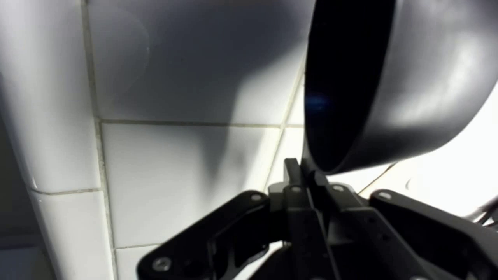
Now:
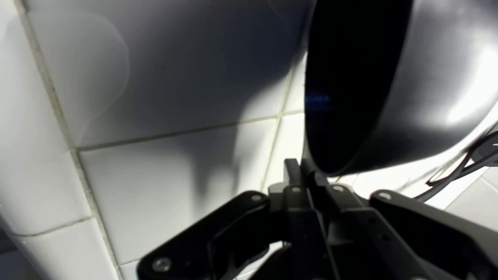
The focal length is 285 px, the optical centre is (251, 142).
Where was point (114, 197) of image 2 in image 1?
[123, 174]
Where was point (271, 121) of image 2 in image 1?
[274, 130]
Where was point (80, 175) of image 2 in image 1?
[98, 145]
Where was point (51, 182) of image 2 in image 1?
[73, 145]
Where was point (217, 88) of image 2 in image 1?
[226, 88]
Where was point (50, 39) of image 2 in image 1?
[98, 21]
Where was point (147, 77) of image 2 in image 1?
[168, 66]
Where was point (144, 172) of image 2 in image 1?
[153, 155]
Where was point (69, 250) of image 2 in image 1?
[74, 218]
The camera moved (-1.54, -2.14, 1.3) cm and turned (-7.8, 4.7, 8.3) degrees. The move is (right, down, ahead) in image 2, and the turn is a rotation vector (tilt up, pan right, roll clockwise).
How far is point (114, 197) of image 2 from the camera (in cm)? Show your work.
Match in image 1: (123, 174)
Lens distortion: small
Corrected for the turn = (123, 174) rotated by (7.8, -4.7, -8.3) degrees = (99, 156)
Disparity in y = 156 - 197 = -41 px
Pixels from centre = 156 - 142 = 14 px
Depth = (focal length * move down - pixels from centre * move ahead) / disparity = (285 * (-2.14) - 14 * 1.3) / (-41) = (-609.9 - 18.2) / (-41) = -628.1 / (-41) = 15.3 cm
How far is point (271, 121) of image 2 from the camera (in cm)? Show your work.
Match in image 1: (274, 130)
Lens distortion: small
Corrected for the turn = (274, 130) rotated by (7.8, -4.7, -8.3) degrees = (246, 89)
Disparity in y = 89 - 121 = -32 px
Pixels from centre = 89 - 142 = -53 px
Depth = (focal length * move down - pixels from centre * move ahead) / disparity = (285 * (-2.14) - (-53) * 1.3) / (-32) = (-609.9 - (-68.9)) / (-32) = -541 / (-32) = 16.9 cm
